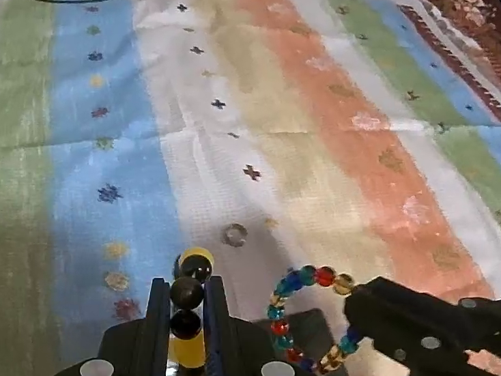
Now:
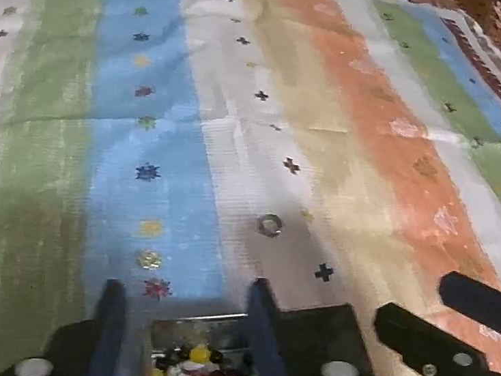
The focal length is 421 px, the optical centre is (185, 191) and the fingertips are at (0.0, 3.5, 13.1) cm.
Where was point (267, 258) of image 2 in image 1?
[234, 268]
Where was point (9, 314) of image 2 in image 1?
out of view
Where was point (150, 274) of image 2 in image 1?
[119, 295]
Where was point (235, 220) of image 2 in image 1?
[199, 233]
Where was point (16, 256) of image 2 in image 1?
out of view
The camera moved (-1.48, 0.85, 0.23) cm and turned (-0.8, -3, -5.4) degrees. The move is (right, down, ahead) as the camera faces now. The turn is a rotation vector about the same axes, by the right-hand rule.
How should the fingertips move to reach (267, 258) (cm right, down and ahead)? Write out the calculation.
Match in image 1: (234, 268)
Lens distortion: too large to triangulate
Depth ≈ 34.4 cm
Right of the camera ≈ 6.9 cm
Down from the camera ≈ 5.6 cm
From the fingertips = (right, down, depth) - fingertips = (6.9, 5.6, 34.4) - (0.0, 3.5, 13.1) = (6.9, 2.1, 21.3) cm
Between the fingers? no
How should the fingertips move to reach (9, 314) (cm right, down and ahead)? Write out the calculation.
Match in image 1: out of view, so can't triangulate
Depth ≈ 27.9 cm
Right of the camera ≈ -12.8 cm
Down from the camera ≈ 9.0 cm
From the fingertips = (right, down, depth) - fingertips = (-12.8, 9.0, 27.9) - (0.0, 3.5, 13.1) = (-12.8, 5.5, 14.8) cm
Between the fingers? no
